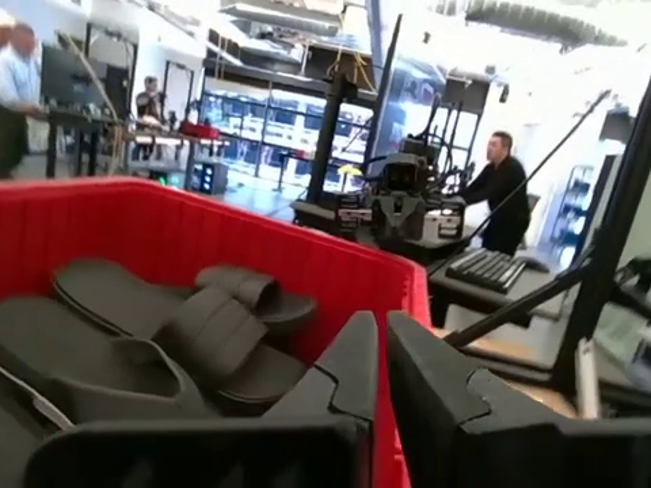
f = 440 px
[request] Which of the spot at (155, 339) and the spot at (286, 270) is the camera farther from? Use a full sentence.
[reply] Of the spot at (155, 339) and the spot at (286, 270), the more remote from the camera is the spot at (286, 270).
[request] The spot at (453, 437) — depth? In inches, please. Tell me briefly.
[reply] The spot at (453, 437) sits 2.4 inches from the camera.
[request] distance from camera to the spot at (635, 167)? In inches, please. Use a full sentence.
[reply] The range from the camera to the spot at (635, 167) is 26.8 inches.
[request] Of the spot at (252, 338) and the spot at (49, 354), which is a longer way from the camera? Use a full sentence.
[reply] In this photo, of the spot at (252, 338) and the spot at (49, 354), the more distant one is the spot at (252, 338).
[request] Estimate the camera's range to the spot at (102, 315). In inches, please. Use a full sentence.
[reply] Measured from the camera, the spot at (102, 315) is 17.8 inches away.
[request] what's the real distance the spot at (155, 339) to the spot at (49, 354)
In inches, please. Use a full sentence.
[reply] The actual distance between the spot at (155, 339) and the spot at (49, 354) is close to 3.6 inches.
